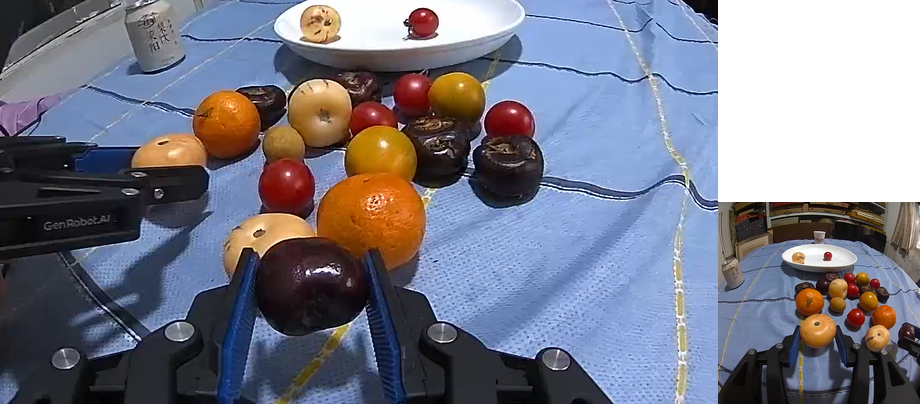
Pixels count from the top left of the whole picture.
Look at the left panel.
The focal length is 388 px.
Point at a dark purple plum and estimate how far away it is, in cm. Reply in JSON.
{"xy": [310, 285], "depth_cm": 10.3}
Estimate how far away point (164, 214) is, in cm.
22.6
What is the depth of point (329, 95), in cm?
23.7
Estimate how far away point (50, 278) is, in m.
0.19
